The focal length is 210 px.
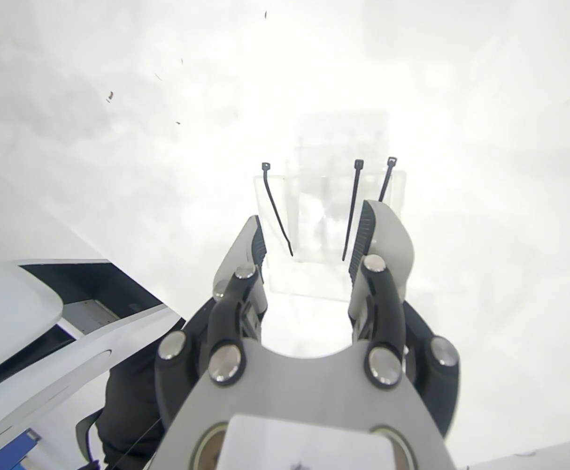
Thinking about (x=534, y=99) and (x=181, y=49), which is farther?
(x=181, y=49)

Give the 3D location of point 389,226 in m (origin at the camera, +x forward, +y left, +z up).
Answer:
(0.090, -0.048, 0.004)

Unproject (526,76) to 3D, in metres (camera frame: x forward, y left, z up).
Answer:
(0.094, -0.133, 0.088)

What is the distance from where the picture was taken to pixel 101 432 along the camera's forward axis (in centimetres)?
86.1

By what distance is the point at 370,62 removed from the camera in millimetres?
118

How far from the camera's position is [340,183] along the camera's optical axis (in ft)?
0.514

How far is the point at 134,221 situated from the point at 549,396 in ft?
1.420

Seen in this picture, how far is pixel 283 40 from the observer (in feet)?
0.431

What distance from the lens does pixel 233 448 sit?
0.050m

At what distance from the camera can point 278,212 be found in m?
0.187

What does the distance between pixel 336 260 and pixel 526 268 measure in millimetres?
134

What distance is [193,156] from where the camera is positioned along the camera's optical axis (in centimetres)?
19.7

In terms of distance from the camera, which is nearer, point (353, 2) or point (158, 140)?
point (353, 2)

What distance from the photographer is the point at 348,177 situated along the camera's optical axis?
0.500 ft

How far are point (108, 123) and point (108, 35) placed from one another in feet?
0.242

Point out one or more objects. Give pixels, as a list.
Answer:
- clear holder (312, 280)

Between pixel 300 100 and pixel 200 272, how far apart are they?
211 mm

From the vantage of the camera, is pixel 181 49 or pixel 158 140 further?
pixel 158 140
